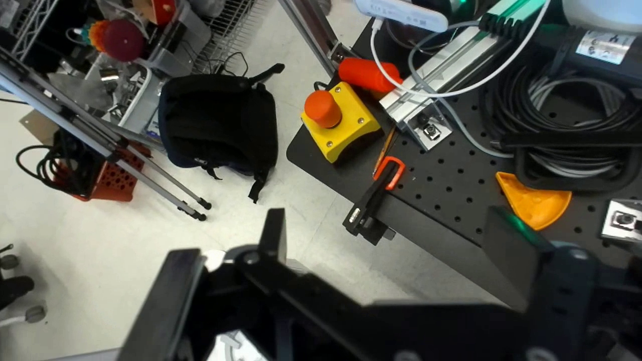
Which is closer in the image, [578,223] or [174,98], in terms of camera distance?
[578,223]

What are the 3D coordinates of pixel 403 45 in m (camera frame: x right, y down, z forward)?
(0.108, -0.181, 0.489)

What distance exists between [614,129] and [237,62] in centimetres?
153.5

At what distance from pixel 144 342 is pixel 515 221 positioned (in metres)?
0.129

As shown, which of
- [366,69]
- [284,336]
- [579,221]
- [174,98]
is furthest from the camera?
[174,98]

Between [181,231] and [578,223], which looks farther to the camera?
[181,231]

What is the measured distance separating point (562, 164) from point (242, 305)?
0.393 metres

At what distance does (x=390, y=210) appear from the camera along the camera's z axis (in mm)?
481

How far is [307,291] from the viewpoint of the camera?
92 millimetres

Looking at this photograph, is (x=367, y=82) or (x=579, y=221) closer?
(x=579, y=221)

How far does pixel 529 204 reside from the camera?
0.407 metres

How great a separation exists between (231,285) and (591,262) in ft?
0.357

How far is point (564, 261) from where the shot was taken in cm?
11.2

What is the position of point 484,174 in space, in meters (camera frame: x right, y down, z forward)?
(0.192, -0.008, 0.436)

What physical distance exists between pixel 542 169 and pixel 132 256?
174.6 centimetres

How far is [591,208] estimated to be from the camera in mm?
398

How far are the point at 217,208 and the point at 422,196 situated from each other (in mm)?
1240

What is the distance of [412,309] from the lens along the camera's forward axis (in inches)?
3.70

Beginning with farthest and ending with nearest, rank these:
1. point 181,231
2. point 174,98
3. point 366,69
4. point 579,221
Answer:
point 181,231 > point 174,98 > point 366,69 > point 579,221

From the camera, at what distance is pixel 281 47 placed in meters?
1.591

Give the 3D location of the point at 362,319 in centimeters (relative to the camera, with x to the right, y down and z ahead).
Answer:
(0.9, 3.1, 8.1)

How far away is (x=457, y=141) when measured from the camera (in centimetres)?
45.4

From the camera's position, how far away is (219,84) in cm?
131.4
